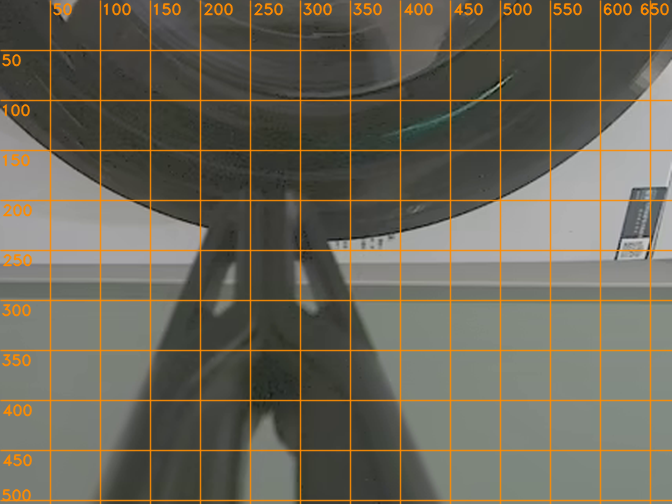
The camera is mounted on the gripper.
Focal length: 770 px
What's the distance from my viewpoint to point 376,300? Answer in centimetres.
63.2 cm
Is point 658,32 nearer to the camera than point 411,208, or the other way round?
point 658,32
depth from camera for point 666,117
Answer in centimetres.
53.0 cm
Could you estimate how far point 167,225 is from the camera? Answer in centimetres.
58.1 cm
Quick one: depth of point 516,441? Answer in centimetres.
74.4 cm
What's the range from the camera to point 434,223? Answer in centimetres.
54.3 cm
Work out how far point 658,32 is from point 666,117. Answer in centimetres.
9.1 cm
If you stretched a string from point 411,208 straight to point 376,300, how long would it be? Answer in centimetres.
12.4 cm
